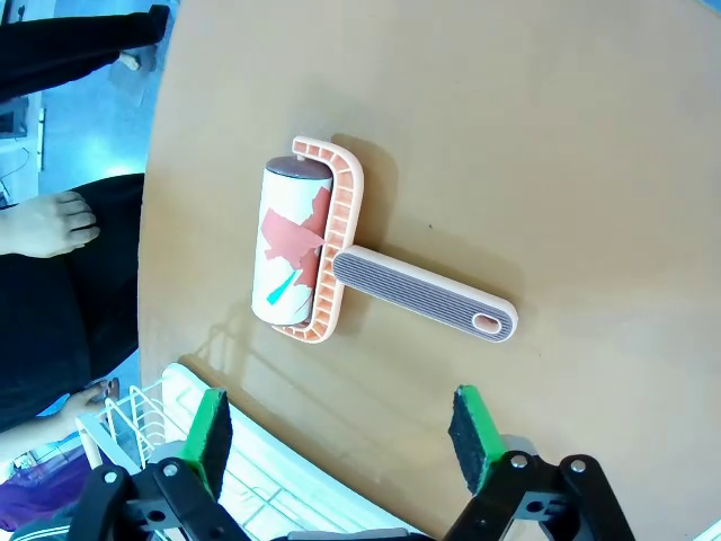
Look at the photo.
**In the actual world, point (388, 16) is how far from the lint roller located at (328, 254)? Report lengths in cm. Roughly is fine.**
approximately 15 cm

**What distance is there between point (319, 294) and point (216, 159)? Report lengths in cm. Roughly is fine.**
approximately 15 cm

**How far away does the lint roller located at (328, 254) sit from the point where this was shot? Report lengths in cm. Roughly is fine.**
approximately 25 cm

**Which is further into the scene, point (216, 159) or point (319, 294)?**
point (216, 159)

